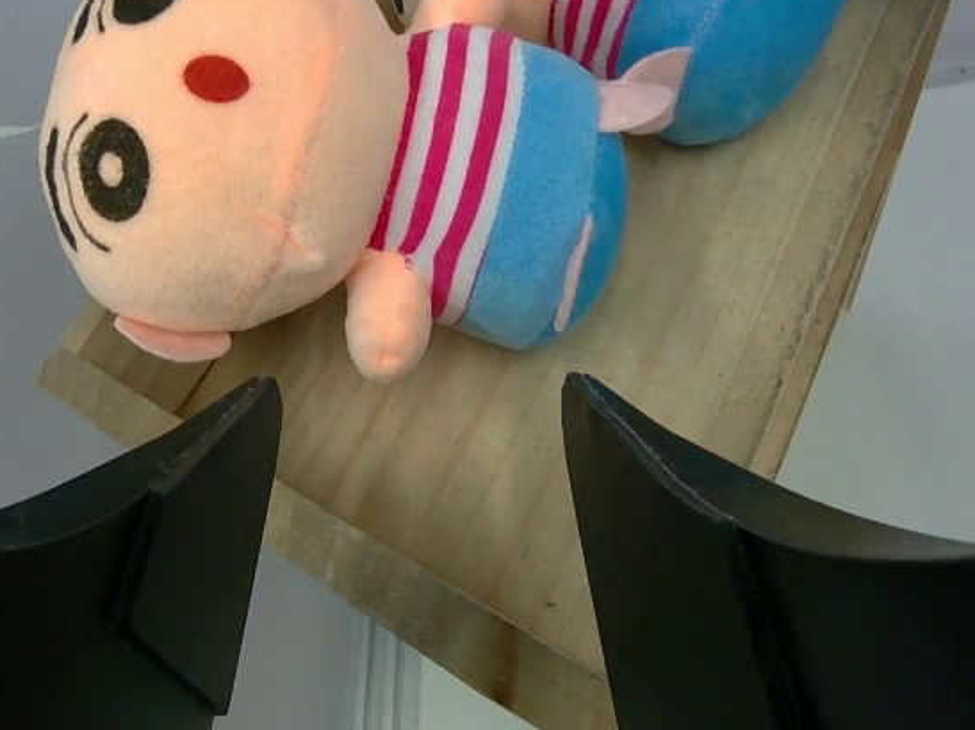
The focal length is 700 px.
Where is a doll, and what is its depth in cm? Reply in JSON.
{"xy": [255, 150], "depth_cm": 16.0}
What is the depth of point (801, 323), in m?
0.203
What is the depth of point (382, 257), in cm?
18.9
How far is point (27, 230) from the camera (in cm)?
37.1
